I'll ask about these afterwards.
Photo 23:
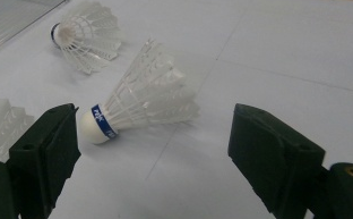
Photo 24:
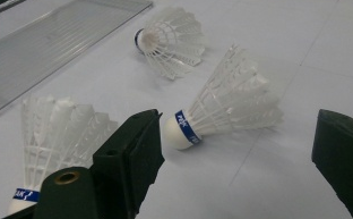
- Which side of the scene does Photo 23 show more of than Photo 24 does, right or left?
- right
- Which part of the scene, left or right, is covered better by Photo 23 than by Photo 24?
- right
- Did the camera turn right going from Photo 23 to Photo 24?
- no
